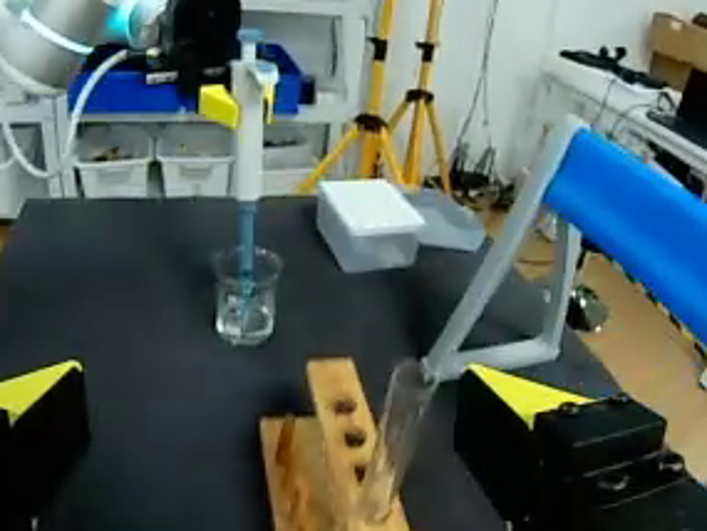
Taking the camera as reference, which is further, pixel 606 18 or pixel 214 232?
pixel 606 18

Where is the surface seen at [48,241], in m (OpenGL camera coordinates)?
(-0.396, 0.021, -0.602)

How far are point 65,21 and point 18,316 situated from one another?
0.33 meters

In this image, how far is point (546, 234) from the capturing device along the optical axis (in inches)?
97.97

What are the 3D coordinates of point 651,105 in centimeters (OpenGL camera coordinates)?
(131.1, 62.4, -192.4)

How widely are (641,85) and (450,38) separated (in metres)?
0.99

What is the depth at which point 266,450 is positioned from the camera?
1.332 ft

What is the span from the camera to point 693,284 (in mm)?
281

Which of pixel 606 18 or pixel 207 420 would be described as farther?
pixel 606 18

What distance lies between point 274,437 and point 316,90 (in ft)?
5.97

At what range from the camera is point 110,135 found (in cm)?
198.5

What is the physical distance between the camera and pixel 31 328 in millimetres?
471

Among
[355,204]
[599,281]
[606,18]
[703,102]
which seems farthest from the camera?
[606,18]

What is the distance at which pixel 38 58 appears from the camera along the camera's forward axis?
46.9 cm

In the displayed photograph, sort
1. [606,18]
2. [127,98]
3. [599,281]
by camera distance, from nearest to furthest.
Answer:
[127,98] → [599,281] → [606,18]

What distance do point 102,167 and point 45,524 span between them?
1.74 meters

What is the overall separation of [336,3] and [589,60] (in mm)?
1265

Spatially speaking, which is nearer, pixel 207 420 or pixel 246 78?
pixel 246 78

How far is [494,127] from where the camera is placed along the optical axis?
2814mm

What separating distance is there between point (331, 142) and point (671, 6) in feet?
8.32

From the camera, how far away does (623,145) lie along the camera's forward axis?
111.28 inches

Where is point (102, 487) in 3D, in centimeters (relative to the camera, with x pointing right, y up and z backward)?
(-18.6, -18.1, -35.0)

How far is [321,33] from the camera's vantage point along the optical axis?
2238mm
